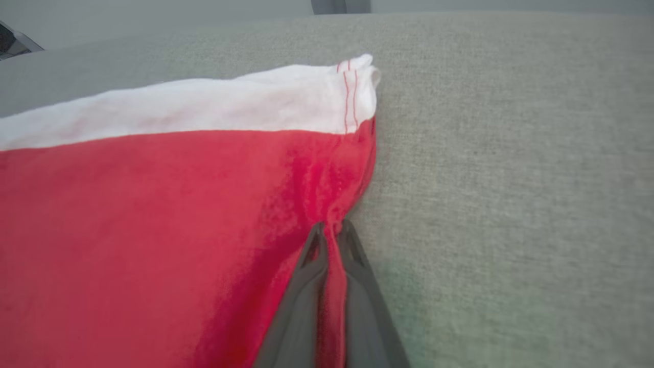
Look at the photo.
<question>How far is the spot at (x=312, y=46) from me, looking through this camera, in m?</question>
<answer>about 0.155 m</answer>
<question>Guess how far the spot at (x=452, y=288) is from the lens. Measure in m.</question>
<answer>about 0.084 m</answer>
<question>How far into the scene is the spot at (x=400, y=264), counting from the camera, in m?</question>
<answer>about 0.090 m</answer>
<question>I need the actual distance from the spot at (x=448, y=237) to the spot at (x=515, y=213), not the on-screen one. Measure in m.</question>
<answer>about 0.026 m</answer>
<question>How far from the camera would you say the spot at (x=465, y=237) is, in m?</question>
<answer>about 0.090 m</answer>
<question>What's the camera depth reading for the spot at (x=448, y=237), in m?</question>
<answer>about 0.091 m</answer>
